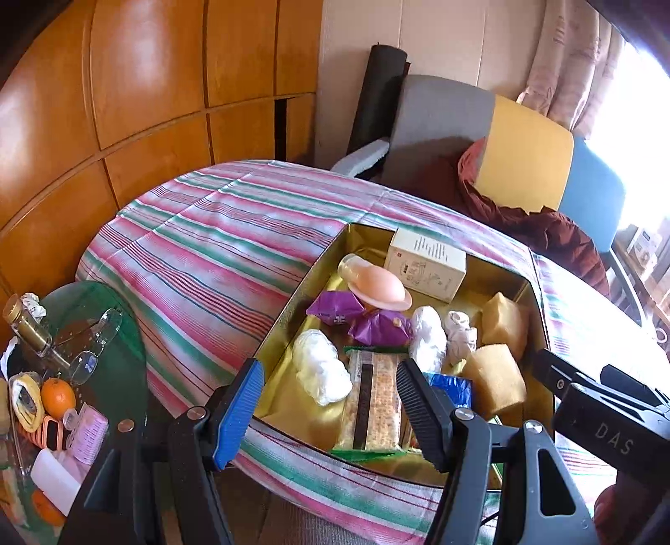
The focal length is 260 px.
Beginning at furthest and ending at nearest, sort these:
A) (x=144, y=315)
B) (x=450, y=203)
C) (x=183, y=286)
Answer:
(x=450, y=203) → (x=183, y=286) → (x=144, y=315)

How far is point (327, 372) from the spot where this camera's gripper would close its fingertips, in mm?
74

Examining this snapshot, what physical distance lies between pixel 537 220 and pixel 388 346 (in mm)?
677

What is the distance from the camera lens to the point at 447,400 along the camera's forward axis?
0.08 m

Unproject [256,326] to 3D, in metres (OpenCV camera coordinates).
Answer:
(-0.080, 0.037, 0.273)

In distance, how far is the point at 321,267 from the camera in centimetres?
29.1

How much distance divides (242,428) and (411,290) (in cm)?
28.1

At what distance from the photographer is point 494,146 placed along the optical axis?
71.0cm

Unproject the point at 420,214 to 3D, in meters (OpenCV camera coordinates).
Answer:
(0.176, -0.151, 0.457)

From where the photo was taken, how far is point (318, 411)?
8.31 inches

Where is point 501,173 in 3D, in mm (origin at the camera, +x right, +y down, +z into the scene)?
(659, -457, 748)

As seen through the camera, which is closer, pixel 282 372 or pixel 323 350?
pixel 323 350

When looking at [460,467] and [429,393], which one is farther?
[429,393]

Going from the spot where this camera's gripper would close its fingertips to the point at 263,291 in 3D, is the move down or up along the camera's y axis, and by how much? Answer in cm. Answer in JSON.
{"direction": "up", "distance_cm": 3.6}

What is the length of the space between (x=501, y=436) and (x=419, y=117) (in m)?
1.08

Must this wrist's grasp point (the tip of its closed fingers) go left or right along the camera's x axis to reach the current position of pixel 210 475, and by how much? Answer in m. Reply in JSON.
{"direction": "left", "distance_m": 0.032}

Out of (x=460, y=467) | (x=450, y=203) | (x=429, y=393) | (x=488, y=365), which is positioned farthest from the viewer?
(x=450, y=203)

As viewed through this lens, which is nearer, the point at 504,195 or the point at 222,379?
the point at 222,379

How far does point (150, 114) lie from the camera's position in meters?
0.44

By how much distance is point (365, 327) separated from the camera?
238 millimetres

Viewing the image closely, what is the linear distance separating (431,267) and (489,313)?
0.313ft

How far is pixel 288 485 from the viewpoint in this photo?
0.17m

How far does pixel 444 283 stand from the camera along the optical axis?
28.6 centimetres

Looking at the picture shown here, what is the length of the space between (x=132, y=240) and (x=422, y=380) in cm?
51.6

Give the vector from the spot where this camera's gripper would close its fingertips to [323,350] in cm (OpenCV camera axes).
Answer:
(-0.5, 1.4, 8.6)

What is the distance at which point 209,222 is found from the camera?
0.41 m

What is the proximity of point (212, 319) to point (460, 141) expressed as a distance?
1006mm
